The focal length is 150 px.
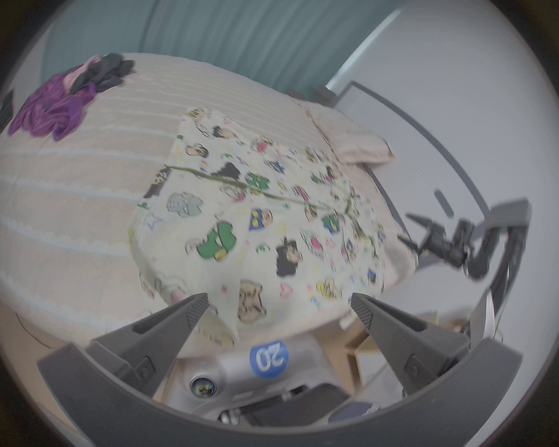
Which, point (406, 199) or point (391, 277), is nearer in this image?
point (391, 277)

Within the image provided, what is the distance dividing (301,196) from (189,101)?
411mm

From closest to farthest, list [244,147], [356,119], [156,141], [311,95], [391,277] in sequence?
[156,141]
[244,147]
[391,277]
[356,119]
[311,95]

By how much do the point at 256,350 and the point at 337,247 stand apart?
0.280m

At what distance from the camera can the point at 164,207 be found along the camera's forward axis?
160 millimetres

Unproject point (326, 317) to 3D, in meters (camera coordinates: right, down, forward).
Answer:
(0.073, 0.145, 0.202)

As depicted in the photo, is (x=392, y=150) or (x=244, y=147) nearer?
(x=244, y=147)

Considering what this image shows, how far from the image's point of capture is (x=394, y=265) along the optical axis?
1.458 ft

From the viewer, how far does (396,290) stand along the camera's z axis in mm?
667

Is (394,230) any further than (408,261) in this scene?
Yes

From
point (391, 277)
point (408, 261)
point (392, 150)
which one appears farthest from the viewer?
point (392, 150)

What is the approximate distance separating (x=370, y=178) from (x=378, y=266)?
684 mm

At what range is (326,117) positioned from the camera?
776 millimetres

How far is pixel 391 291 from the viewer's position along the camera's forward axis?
69.9 cm

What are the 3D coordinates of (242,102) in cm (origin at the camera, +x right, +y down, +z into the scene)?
(-13.9, -46.3, 46.9)

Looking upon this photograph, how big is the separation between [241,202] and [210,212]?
51 millimetres

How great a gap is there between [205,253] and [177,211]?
0.215 ft

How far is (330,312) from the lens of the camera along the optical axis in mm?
207

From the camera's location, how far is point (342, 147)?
0.652m

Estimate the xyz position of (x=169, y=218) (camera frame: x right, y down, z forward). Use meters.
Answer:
(-0.132, -0.006, 0.158)

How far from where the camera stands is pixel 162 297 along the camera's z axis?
4.58 inches

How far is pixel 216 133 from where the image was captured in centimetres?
28.8

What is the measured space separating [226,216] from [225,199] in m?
0.031
